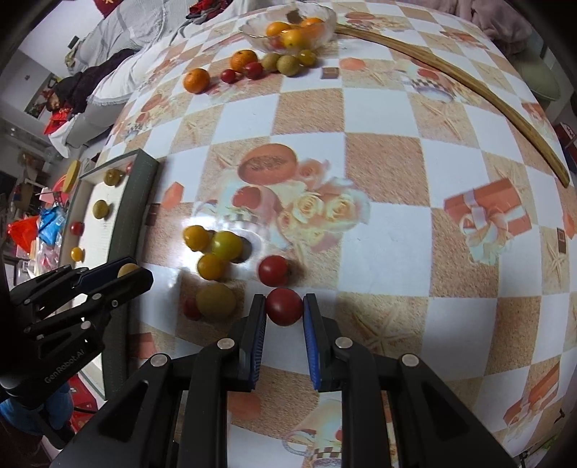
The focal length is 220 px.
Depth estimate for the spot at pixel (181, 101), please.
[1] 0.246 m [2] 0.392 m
[1] 0.246 m
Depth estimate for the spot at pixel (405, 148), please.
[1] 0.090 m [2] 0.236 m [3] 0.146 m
[3] 0.146 m
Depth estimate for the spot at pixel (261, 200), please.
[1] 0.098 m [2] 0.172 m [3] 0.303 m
[2] 0.172 m
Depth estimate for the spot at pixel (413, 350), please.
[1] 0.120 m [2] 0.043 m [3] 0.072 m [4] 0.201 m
[1] 0.120 m
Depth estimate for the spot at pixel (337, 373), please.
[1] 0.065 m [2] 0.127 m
[1] 0.065 m
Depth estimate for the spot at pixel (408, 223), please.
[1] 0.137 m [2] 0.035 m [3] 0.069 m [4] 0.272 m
[1] 0.137 m
